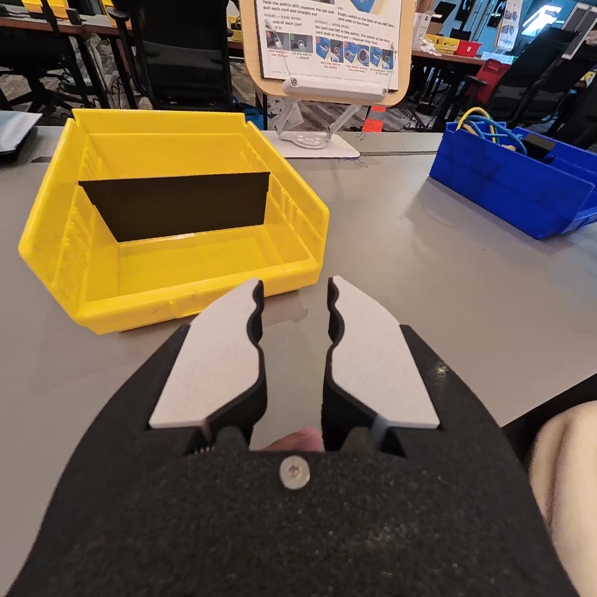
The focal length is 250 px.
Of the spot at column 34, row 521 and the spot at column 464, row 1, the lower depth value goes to the spot at column 34, row 521.
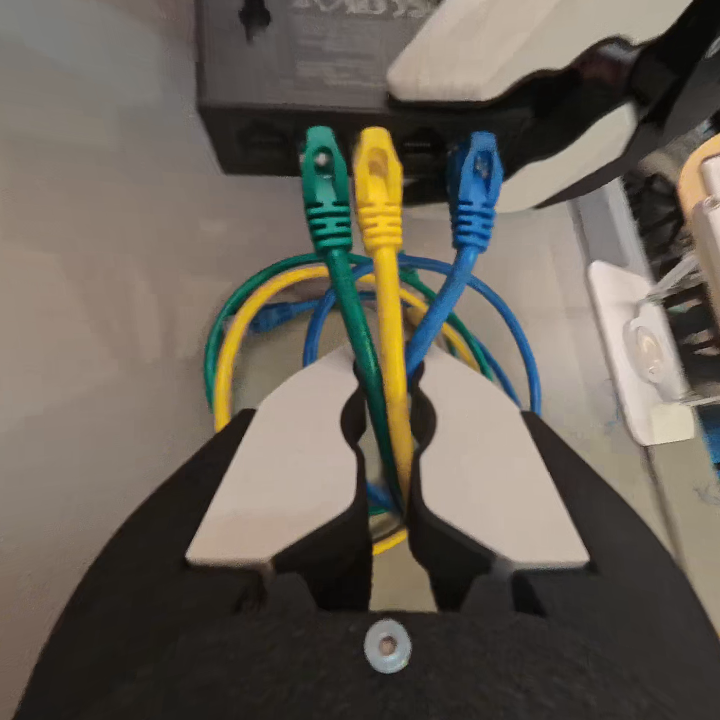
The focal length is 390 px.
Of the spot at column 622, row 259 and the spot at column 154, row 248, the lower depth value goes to the spot at column 154, row 248.
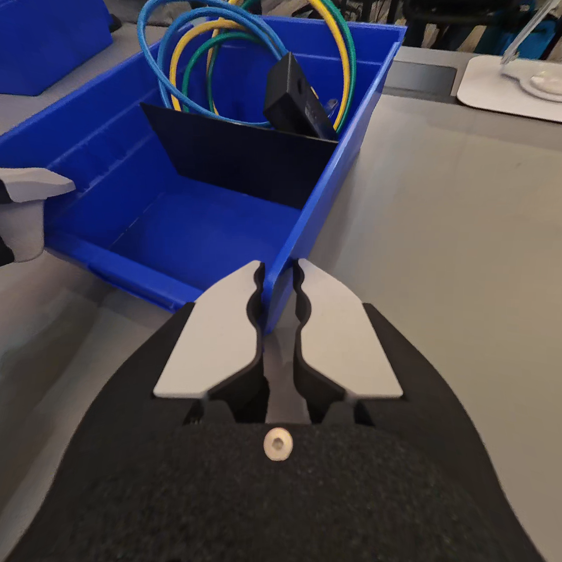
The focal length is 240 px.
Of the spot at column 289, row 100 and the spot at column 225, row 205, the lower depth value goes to the spot at column 289, row 100.
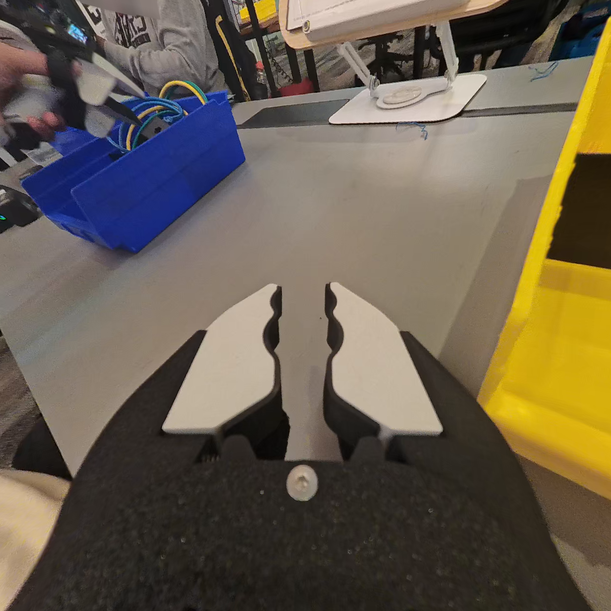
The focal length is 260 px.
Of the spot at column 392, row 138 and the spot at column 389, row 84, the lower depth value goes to the spot at column 392, row 138.
